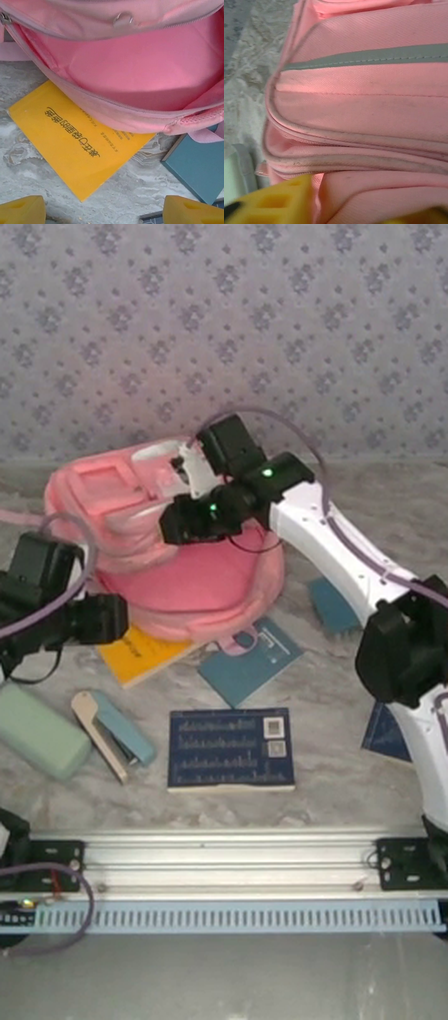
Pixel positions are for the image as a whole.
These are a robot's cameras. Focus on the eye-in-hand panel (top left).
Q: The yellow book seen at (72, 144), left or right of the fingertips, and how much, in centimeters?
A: 3.4 centimeters to the left
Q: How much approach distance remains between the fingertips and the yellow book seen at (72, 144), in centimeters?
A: 15.0 centimeters
